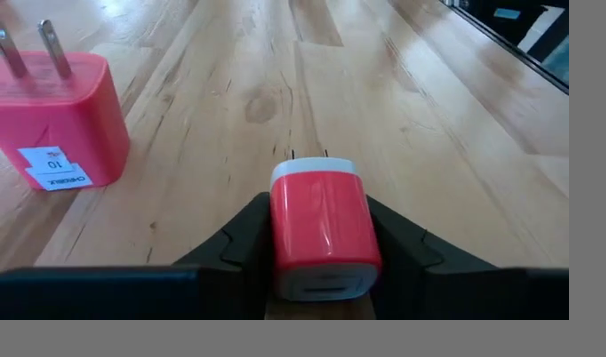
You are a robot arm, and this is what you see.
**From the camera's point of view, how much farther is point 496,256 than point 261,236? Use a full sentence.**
The distance from the camera to point 496,256 exceeds that to point 261,236 by 3 centimetres.

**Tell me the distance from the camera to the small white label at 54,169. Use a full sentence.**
From the viewpoint of this photo, the small white label at 54,169 is 9 centimetres away.

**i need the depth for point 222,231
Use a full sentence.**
Along the camera's viewing axis, point 222,231 is 8 centimetres out.

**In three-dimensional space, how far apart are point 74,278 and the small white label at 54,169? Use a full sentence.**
The distance separating point 74,278 and the small white label at 54,169 is roughly 8 centimetres.

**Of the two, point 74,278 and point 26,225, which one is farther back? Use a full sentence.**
Of point 74,278 and point 26,225, the one farther from the camera is point 26,225.

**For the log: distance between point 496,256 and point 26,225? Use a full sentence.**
The actual distance between point 496,256 and point 26,225 is close to 17 centimetres.

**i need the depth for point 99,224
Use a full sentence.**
The scene depth at point 99,224 is 10 centimetres.

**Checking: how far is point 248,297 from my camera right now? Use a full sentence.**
Point 248,297 has a depth from the camera of 7 centimetres.

